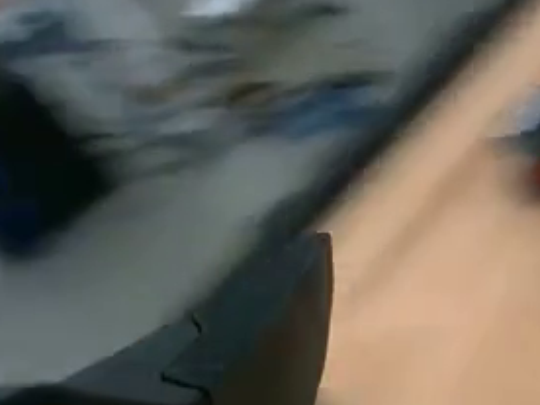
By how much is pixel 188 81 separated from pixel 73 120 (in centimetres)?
69.9

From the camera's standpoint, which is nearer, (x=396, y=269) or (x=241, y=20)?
(x=396, y=269)

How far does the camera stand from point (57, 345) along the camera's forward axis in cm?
197.8

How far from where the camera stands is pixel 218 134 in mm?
2450

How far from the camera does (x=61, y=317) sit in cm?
207.1

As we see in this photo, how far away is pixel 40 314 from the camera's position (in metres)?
2.15

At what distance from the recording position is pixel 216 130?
2.49 metres

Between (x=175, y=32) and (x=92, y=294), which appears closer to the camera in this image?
(x=92, y=294)

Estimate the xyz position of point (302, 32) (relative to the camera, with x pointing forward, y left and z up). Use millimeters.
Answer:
(2736, -141, 735)

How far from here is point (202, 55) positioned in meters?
2.97

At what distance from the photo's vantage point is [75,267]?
2263 mm

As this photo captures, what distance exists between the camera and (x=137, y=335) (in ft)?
5.98

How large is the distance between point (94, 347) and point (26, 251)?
27.64 inches

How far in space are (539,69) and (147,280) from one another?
1688mm

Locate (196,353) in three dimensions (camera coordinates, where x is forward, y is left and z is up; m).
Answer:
(0.068, 0.007, -0.015)

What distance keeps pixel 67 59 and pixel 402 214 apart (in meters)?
2.43

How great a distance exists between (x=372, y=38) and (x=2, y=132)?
1.30 metres

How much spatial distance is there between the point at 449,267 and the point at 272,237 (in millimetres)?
114

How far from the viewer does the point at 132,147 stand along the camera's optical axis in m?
2.73

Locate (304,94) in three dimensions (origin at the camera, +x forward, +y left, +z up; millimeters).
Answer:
(2331, -129, 393)

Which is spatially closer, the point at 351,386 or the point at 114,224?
the point at 351,386

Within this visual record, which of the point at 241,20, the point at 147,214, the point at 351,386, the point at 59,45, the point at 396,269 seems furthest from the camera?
the point at 241,20

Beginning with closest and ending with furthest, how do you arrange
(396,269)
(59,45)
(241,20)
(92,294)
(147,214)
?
1. (396,269)
2. (92,294)
3. (147,214)
4. (59,45)
5. (241,20)
